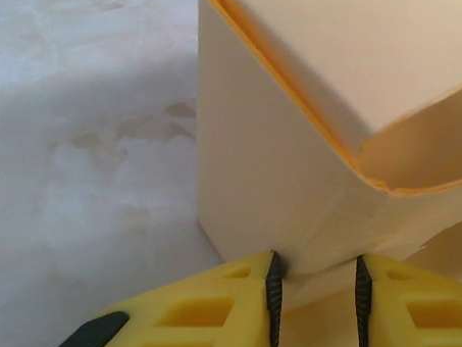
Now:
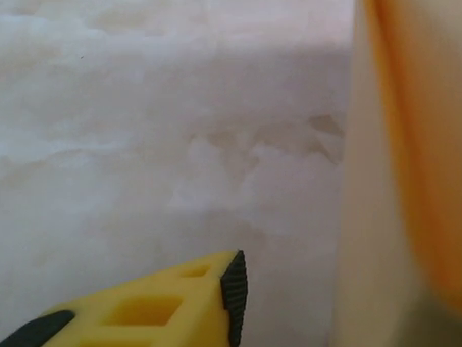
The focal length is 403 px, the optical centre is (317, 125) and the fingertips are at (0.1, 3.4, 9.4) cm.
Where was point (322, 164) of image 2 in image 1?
[186, 143]
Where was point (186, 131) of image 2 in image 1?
[46, 141]
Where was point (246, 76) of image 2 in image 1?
[96, 82]
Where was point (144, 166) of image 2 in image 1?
[6, 183]
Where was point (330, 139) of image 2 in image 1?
[188, 122]
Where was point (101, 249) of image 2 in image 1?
out of view
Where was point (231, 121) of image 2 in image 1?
[91, 124]
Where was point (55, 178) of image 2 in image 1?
out of view
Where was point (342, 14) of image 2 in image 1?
[176, 17]
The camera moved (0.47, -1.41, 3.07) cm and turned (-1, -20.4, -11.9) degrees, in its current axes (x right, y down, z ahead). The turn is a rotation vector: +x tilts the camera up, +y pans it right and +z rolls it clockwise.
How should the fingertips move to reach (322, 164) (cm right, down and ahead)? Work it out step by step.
Same point in image 1: (186, 143)
Lens distortion: small
Without the rotation = (186, 143) rotated by (1, 20.4, 11.9) degrees = (333, 124)
Parallax in y = 124 − 164 = -40 px
Pixels from centre = 124 − 125 = -1 px
Depth = (focal length × move down − pixels from centre × move ahead) / parallax = (403 × (-1.41) − (-1) × 3.07) / (-40) = (-568.23 − (-3.07)) / (-40) = -565.16 / (-40) = 14.1 cm
Right of the camera = (x − centre x) × depth / focal length = (322 − 317) × 14.1 / 403 = 0.2 cm
Down from the camera = (y − centre y) × depth / focal length = (164 − 125) × 14.1 / 403 = 1.4 cm
Offset = (right, down, depth) − fingertips = (0.2, 1.4, 14.1) − (0.1, 3.4, 9.4) = (0.1, -2.0, 4.7) cm
Between the fingers? no
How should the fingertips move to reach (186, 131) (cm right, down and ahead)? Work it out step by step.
Same point in image 1: (46, 141)
Lens distortion: small
Without the rotation = (46, 141) rotated by (1, 20.4, 11.9) degrees = (222, 98)
Parallax in x = 222 − 186 = 36 px
Pixels from centre = 222 − 317 = -95 px
Depth = (focal length × move right − pixels from centre × move ahead) / parallax = (403 × 0.47 − (-95) × 3.07) / 36 = (189.41 − (-291.65)) / 36 = 481.06 / 36 = 13.4 cm
Right of the camera = (x − centre x) × depth / focal length = (186 − 317) × 13.4 / 403 = -4.4 cm
Down from the camera = (y − centre y) × depth / focal length = (131 − 125) × 13.4 / 403 = 0.2 cm
Offset = (right, down, depth) − fingertips = (-4.4, 0.2, 13.4) − (0.1, 3.4, 9.4) = (-4.5, -3.2, 4.0) cm
Between the fingers? no
